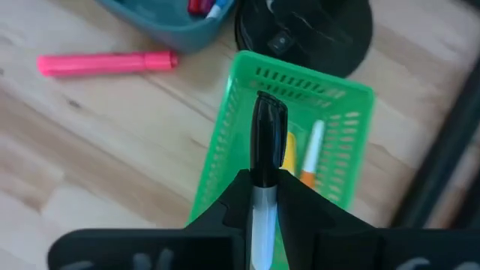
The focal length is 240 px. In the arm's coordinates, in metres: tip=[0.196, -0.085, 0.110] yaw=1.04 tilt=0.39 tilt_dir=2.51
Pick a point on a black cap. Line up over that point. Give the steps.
Black cap: at (264, 139)
Where the gripper would land: (264, 178)
Error right in the picture ≈ -0.003 m
Error up in the picture ≈ 0.017 m
Picture right, in the arm's axes = (cos(yaw), sin(yaw)) = (cos(1.04), sin(1.04)) = (0.506, 0.862)
Picture up, in the arm's axes = (-sin(yaw), cos(yaw)) = (-0.862, 0.506)
Move = error right × picture right + error up × picture up = -0.003 × (0.506, 0.862) + 0.017 × (-0.862, 0.506) = (-0.016, 0.006) m
Goal = tip + move = (0.196, -0.085) + (-0.016, 0.006) = (0.180, -0.079) m
Length of the move = √((-0.016)² + 0.006²) = 0.017 m
Lined up already (within 0.02 m)? 0.017 < 0.02, so yes
